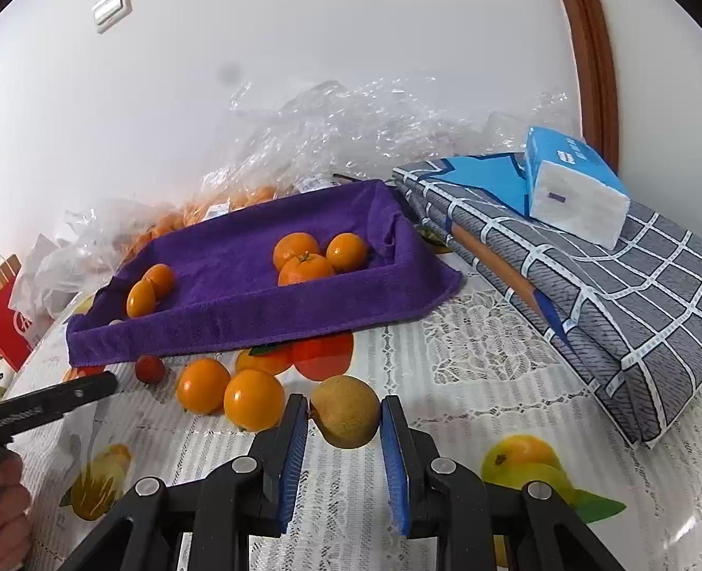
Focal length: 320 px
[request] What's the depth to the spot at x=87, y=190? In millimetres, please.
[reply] I'd say 518 mm.
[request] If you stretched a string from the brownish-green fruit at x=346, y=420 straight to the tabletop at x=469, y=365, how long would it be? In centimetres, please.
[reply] I get 9.5 cm.
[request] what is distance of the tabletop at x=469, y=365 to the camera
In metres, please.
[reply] Its depth is about 0.170 m.
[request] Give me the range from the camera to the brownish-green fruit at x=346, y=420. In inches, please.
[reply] The camera is 4.1 in from the brownish-green fruit at x=346, y=420.
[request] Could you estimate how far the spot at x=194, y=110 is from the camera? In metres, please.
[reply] Somewhere near 0.454 m.
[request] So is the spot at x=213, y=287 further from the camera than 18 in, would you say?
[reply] No
